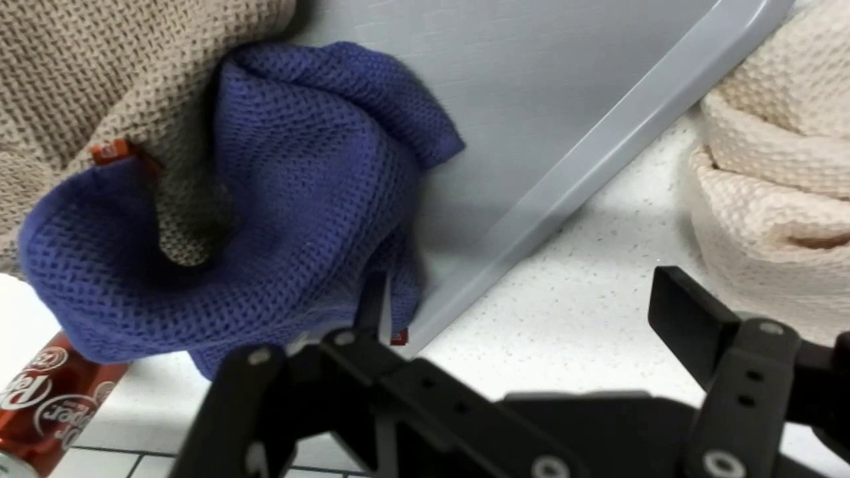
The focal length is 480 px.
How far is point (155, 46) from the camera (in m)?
0.23
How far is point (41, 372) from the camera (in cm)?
32.2
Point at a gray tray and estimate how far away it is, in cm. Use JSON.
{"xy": [562, 78], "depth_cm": 23.3}
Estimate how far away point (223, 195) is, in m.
0.28
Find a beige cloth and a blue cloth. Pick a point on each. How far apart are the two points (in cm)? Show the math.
Beige cloth: at (768, 171), depth ≈ 21.0 cm
Blue cloth: at (332, 127), depth ≈ 22.4 cm
Offset across the image ≈ 19.3 cm
Depth offset = 22.4 − 21.0 = 1.4 cm
Straight-line distance = √(offset across the image² + depth offset²) = √(19.3² + 1.4²) = 19.4 cm
